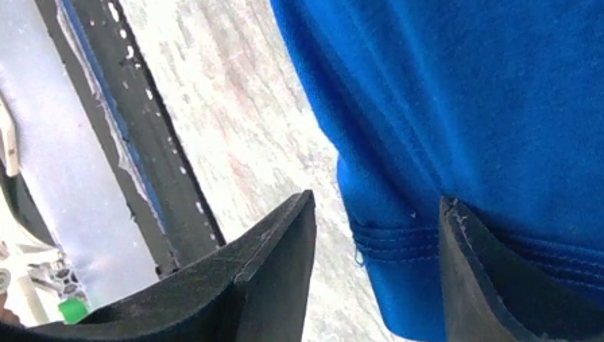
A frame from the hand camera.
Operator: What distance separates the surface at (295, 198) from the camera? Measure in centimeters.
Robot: About 14.3cm
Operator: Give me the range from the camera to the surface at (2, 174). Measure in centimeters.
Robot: About 100.8cm
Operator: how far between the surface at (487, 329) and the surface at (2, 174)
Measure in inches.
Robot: About 41.8in
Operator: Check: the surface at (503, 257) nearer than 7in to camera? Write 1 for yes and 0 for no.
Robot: 1
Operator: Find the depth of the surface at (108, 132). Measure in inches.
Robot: About 14.6in
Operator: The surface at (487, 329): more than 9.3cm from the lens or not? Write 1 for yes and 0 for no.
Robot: 0
